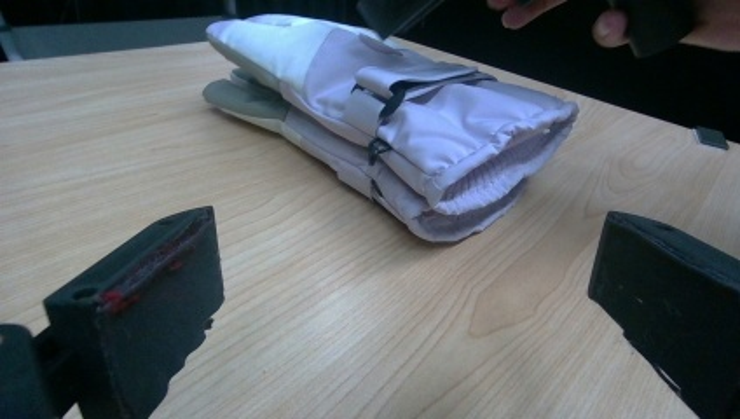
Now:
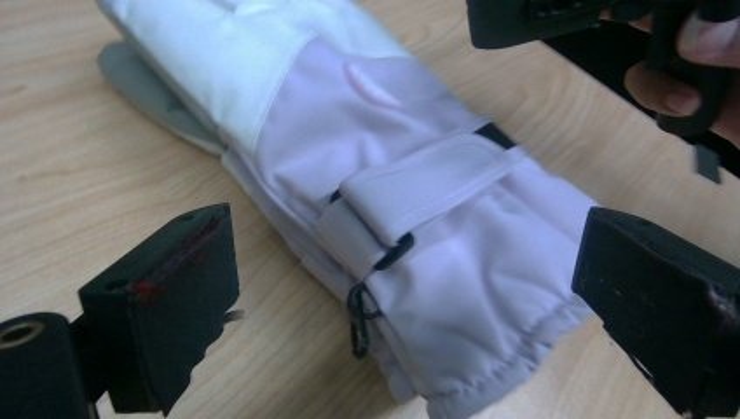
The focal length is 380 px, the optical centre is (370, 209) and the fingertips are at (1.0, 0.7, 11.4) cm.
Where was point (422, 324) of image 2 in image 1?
[416, 134]
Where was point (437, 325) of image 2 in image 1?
[427, 133]
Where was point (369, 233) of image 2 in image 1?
[375, 97]
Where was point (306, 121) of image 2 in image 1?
[336, 64]
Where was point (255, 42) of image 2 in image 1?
[302, 33]
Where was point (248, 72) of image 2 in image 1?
[298, 46]
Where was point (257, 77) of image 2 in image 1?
[303, 48]
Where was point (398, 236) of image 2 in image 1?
[390, 84]
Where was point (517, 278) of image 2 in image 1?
[485, 117]
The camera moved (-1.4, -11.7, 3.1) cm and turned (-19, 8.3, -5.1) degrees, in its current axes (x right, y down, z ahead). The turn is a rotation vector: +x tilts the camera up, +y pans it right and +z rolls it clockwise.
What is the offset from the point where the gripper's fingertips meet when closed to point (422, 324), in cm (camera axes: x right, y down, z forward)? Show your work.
Match in image 1: (416, 134)
Lens distortion: small
Corrected for the turn = (416, 134) rotated by (19, -8.3, 5.1) degrees = (376, -8)
Parallax in y = -8 - 324 = -332 px
Pixels from centre = -8 - 209 = -217 px
Depth = (focal length * move down - pixels from centre * move ahead) / parallax = (380 * (-11.7) - (-217) * 3.1) / (-332) = (-4446 - (-672.7)) / (-332) = -3773.3 / (-332) = 11.4 cm
Right of the camera = (x - centre x) * depth / focal length = (422 - 370) * 11.4 / 380 = 1.6 cm
Down from the camera = (y - centre y) * depth / focal length = (324 - 209) * 11.4 / 380 = 3.5 cm
Offset = (right, down, depth) - fingertips = (1.6, 3.5, 11.4) - (1.0, 0.7, 11.4) = (0.6, 2.8, 0.0) cm
Between the fingers? no
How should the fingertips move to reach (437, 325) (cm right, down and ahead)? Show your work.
Match in image 1: (427, 133)
Lens distortion: small
Corrected for the turn = (427, 133) rotated by (19, -8.3, 5.1) degrees = (388, -7)
Parallax in y = -7 - 325 = -332 px
Pixels from centre = -7 - 209 = -216 px
Depth = (focal length * move down - pixels from centre * move ahead) / parallax = (380 * (-11.7) - (-216) * 3.1) / (-332) = (-4446 - (-669.6)) / (-332) = -3776.4 / (-332) = 11.4 cm
Right of the camera = (x - centre x) * depth / focal length = (437 - 370) * 11.4 / 380 = 2.0 cm
Down from the camera = (y - centre y) * depth / focal length = (325 - 209) * 11.4 / 380 = 3.5 cm
Offset = (right, down, depth) - fingertips = (2.0, 3.5, 11.4) - (1.0, 0.7, 11.4) = (1.0, 2.8, 0.0) cm
Between the fingers? no
